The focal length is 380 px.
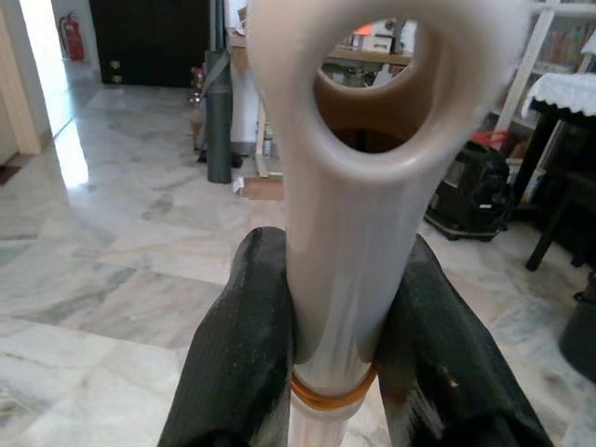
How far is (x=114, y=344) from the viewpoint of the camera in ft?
3.449

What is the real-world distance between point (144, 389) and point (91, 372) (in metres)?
0.152

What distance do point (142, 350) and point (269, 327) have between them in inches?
44.32

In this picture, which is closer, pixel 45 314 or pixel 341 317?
pixel 341 317

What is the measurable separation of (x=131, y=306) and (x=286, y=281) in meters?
1.248

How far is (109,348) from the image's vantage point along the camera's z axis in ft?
3.407

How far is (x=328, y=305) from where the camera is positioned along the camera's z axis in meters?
0.066

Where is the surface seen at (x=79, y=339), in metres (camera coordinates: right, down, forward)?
(-0.614, 0.330, 1.052)

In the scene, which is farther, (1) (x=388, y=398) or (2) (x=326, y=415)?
(2) (x=326, y=415)

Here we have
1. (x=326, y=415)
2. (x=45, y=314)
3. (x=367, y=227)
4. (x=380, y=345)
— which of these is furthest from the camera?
(x=45, y=314)

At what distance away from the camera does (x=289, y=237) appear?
64mm

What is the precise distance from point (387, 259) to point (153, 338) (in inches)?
45.55

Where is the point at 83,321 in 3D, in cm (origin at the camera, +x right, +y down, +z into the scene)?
(-63.5, 29.6, 110.7)

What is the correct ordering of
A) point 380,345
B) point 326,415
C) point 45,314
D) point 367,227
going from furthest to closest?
1. point 45,314
2. point 326,415
3. point 380,345
4. point 367,227

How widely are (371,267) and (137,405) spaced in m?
1.044

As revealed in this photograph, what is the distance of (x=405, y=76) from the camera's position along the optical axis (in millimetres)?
62

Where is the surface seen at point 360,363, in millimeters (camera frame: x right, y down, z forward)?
(13, 31, 81)

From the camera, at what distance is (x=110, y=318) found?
1.124 metres

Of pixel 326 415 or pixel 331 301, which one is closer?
pixel 331 301

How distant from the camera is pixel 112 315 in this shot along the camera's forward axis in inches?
44.82

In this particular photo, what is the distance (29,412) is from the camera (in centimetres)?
87.9

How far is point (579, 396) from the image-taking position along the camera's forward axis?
1088 millimetres

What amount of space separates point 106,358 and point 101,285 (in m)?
0.303
